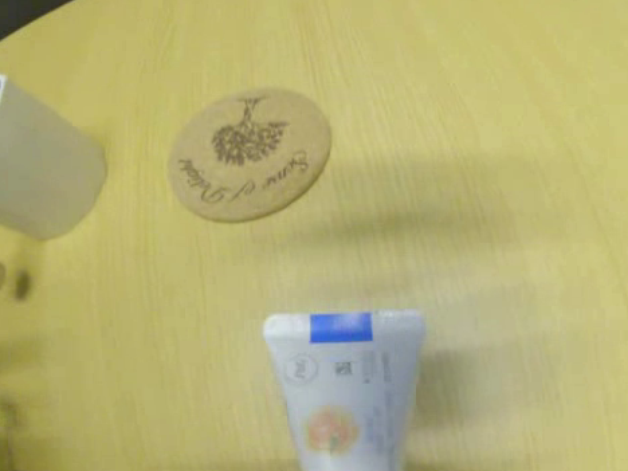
From the camera's point of view, which is nearer: the toothpaste tube located at 344,415 or the coaster located at 250,154? Tell me briefly.

The toothpaste tube is nearer the lens.

Not the pixel distance, the real one: how far is the coaster located at 250,154 from the spot at pixel 368,397? Tell me briefly.

About 19 cm apart.

Work out how far the cup located at 10,175 is from the camera's viewpoint. Tell me briefly.

About 19 cm.

Please report the distance between the lens and the desktop located at 566,228. Tell me briefly.

It's 20 cm away.

Relative to the camera, is the spot at pixel 481,78 farther off than the spot at pixel 215,83? Return a boolean.

False

